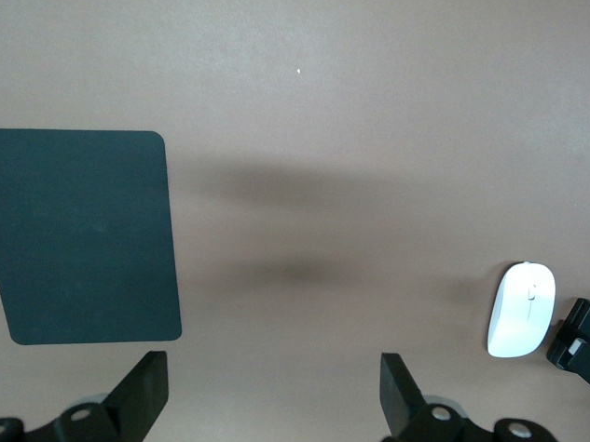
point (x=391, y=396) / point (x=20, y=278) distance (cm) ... 36
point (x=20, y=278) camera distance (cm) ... 34
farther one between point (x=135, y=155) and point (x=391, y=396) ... point (x=135, y=155)
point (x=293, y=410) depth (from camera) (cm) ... 41
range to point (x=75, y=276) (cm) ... 34
